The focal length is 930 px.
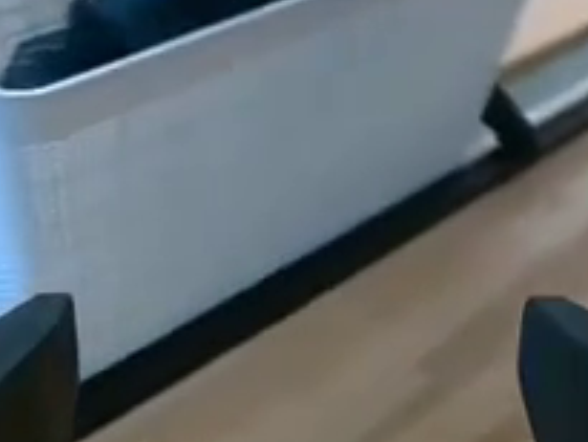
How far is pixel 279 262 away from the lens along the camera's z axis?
0.566 m

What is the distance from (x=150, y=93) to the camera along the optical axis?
385mm

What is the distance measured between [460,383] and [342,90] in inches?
7.22

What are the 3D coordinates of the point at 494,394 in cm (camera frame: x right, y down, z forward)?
(11.2, 9.7, 53.7)

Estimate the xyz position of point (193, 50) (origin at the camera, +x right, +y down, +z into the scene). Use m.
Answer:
(-0.042, -0.071, 0.382)

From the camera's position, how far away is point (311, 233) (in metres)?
0.569

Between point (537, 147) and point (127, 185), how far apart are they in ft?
1.189

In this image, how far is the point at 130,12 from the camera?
18.46 inches

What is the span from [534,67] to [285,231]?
0.352m

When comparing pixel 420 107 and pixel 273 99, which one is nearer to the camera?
pixel 273 99

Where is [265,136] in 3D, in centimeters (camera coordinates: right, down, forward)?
(-1.5, -4.2, 46.2)

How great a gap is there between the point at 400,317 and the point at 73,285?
0.703ft

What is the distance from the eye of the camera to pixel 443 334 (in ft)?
1.852

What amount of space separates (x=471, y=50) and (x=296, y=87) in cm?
14.9

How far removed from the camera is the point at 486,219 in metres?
0.642

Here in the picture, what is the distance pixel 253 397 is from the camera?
0.517 m

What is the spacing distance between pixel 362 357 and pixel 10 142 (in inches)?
10.38

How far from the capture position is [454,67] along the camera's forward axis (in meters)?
0.551

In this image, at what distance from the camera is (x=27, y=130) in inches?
14.22
